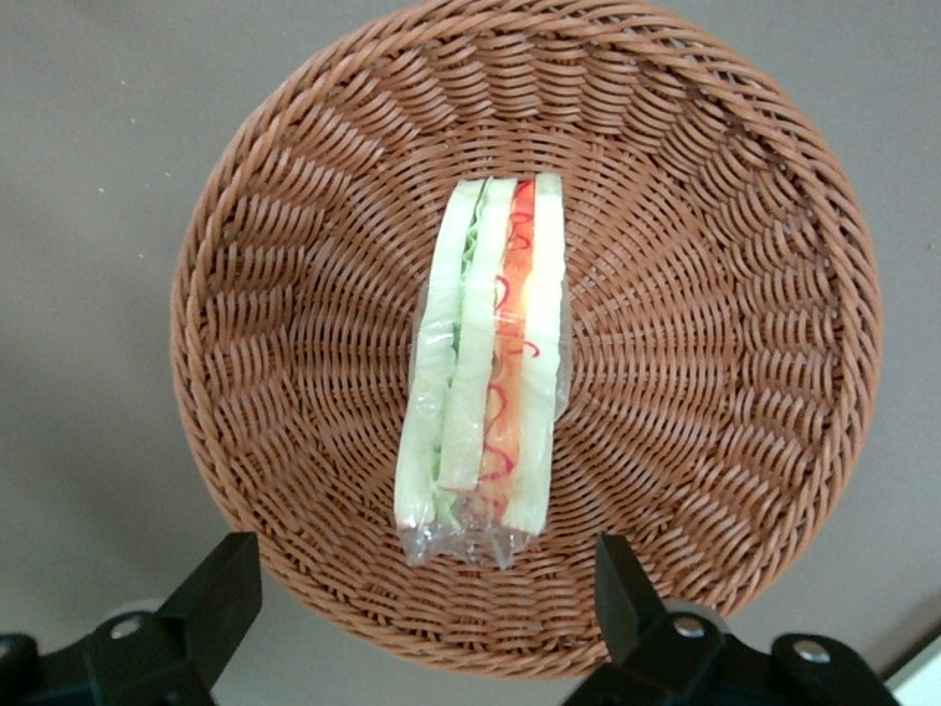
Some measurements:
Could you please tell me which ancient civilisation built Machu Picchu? The Inca
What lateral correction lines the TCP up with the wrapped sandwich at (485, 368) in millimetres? 16 right
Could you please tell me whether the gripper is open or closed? The gripper is open, with its two fingers wide apart.
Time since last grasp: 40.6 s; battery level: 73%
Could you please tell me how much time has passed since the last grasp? 40.6 seconds
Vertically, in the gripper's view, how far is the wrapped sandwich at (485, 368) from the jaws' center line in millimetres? 44 up
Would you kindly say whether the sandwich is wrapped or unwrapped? The sandwich is wrapped in clear plastic.
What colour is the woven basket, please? The woven basket is brown.
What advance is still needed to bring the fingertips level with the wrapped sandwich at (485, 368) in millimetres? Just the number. 36
